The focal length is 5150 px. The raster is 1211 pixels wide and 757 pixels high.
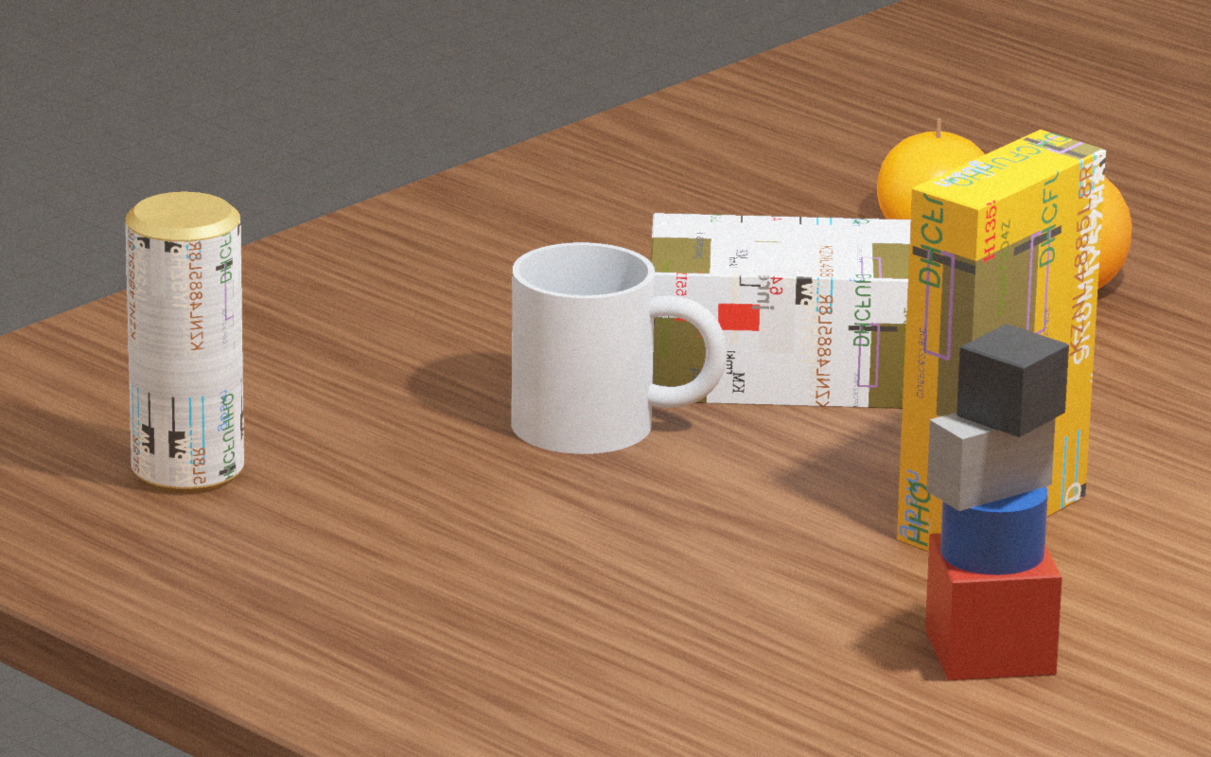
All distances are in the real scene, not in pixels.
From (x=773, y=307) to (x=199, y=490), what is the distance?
29.6 centimetres

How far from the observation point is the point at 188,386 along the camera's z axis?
7.842 ft

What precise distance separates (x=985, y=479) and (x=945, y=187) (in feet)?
0.499

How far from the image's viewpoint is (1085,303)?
238.0 centimetres

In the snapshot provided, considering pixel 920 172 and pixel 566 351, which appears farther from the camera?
pixel 920 172

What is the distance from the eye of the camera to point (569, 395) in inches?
96.51

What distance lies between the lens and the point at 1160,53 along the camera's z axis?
2.976 m

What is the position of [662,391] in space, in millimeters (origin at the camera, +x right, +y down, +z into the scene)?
(27, 6, 2474)

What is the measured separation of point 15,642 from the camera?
2.306 m

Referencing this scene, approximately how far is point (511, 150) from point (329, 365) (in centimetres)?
30.5

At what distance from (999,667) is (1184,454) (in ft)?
0.849

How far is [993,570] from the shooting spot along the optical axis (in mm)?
2239

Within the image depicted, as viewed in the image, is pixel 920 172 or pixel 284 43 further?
pixel 284 43

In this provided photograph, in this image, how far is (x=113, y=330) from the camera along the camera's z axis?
258.9 centimetres

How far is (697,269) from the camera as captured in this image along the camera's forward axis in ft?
8.189

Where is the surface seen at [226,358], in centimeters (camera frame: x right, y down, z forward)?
(-17.6, -0.9, 239.5)

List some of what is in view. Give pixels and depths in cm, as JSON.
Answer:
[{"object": "box", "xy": [786, 307], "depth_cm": 249.6}, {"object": "can", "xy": [184, 341], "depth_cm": 238.1}]

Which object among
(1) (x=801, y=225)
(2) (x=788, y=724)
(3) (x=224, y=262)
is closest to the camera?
(2) (x=788, y=724)
